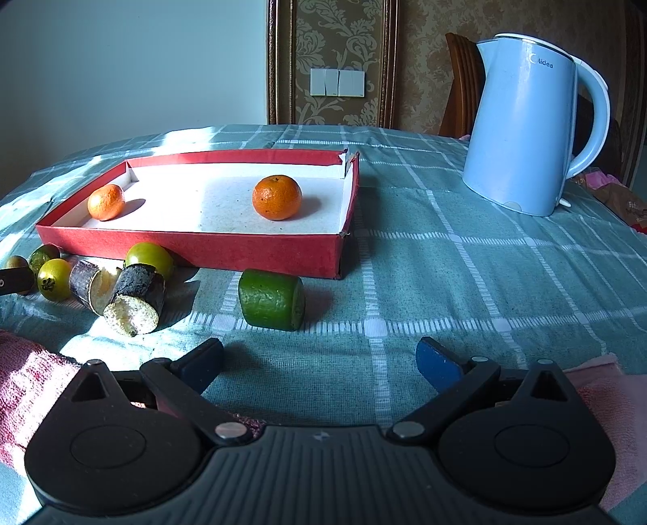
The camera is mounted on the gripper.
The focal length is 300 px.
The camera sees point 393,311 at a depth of 0.184 m.
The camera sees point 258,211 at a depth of 0.261 m.
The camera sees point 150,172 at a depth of 0.357 m.
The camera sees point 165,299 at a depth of 0.186 m.
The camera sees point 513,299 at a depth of 0.192 m.
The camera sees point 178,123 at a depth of 0.817 m.
